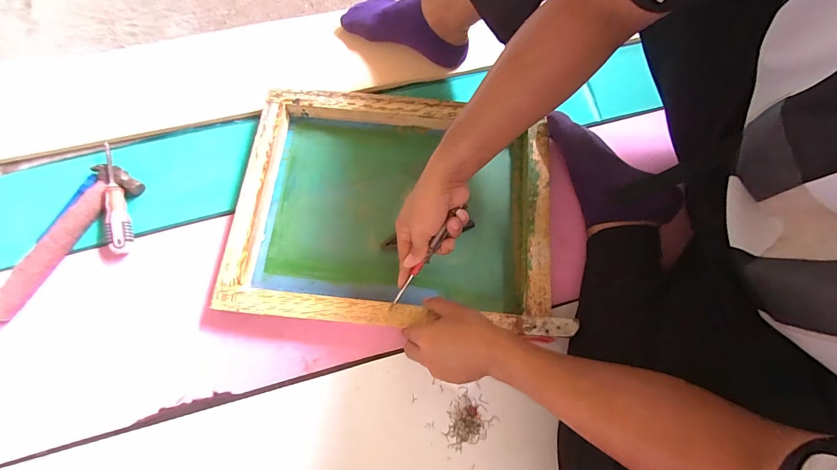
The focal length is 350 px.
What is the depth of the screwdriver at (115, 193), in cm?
55.5
